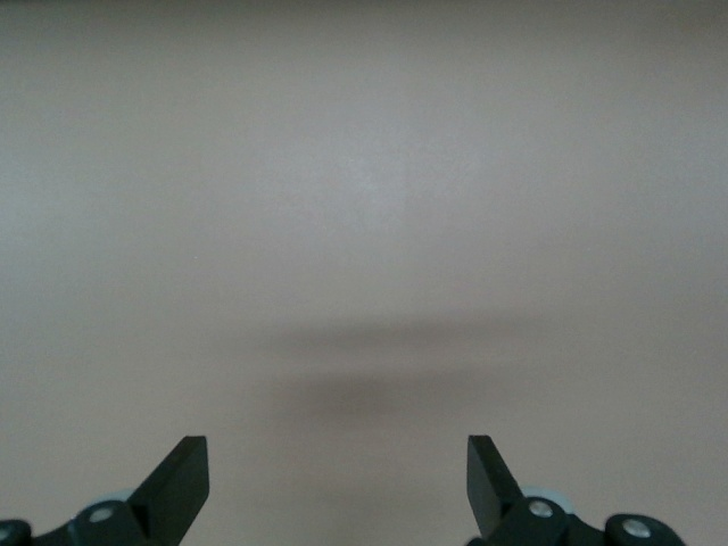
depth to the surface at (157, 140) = 0.544 metres
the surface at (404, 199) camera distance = 0.539 metres
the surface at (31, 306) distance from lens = 0.574 metres
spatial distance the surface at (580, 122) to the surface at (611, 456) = 0.422 metres
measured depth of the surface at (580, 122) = 0.520 metres
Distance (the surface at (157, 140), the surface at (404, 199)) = 0.315 metres
